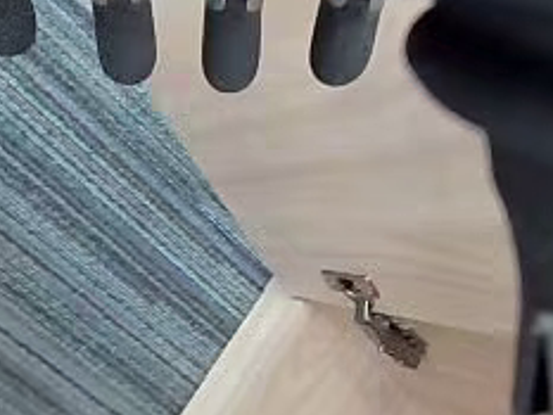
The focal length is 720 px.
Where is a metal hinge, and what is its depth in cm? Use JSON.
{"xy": [397, 340], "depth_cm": 56.5}
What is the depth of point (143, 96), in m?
0.646
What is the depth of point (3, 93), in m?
0.591
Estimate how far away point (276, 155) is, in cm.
50.1
